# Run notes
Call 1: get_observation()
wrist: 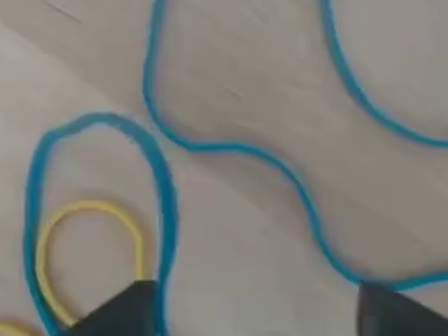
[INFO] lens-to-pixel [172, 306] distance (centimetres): 14.7
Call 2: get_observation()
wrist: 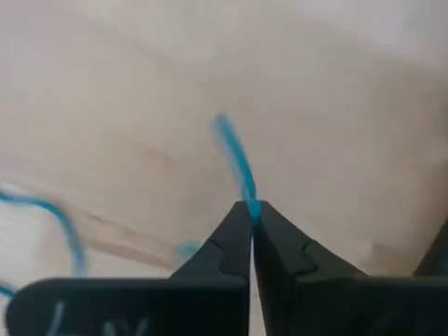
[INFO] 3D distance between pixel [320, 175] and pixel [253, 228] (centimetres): 8.9
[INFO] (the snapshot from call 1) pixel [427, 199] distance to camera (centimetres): 14.4
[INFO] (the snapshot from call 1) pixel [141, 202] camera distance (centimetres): 14.3
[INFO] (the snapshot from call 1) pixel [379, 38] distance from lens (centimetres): 13.8
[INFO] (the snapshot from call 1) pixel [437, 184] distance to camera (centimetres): 14.3
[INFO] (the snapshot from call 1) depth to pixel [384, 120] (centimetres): 14.1
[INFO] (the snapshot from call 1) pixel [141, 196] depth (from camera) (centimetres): 14.3
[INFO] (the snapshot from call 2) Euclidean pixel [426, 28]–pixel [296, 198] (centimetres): 10.6
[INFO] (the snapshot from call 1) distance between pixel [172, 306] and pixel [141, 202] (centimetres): 3.1
